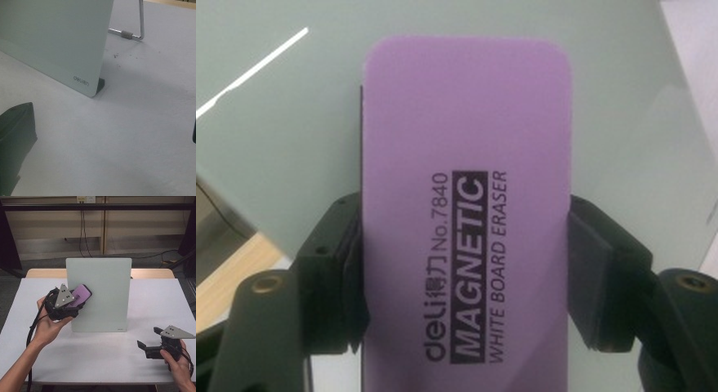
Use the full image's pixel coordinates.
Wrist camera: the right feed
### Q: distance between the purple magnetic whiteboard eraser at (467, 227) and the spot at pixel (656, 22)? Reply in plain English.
The vector from the purple magnetic whiteboard eraser at (467, 227) to the spot at pixel (656, 22) has a length of 0.185m.

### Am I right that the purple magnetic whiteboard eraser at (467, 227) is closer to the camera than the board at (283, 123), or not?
Yep

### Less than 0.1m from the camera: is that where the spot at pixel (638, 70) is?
Nope

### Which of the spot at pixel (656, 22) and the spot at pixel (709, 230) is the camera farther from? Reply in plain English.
Comparing how far the spot at pixel (656, 22) and the spot at pixel (709, 230) are from the camera, the farther is the spot at pixel (709, 230).

